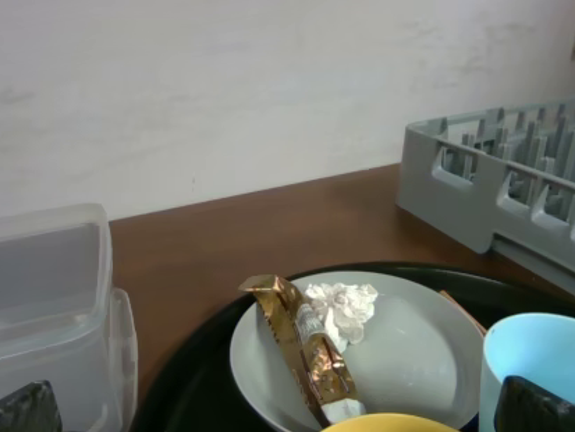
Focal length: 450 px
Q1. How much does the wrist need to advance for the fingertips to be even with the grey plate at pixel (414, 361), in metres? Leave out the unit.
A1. 0.197

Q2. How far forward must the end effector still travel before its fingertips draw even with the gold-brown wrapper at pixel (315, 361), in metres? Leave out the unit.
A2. 0.168

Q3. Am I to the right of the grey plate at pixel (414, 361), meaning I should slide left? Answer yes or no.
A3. no

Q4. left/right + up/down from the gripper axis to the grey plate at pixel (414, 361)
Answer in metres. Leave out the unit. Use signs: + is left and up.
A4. -0.101, -0.158

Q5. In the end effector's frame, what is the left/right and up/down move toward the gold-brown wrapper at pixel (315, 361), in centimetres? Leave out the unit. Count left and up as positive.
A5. -2.4, -13.2

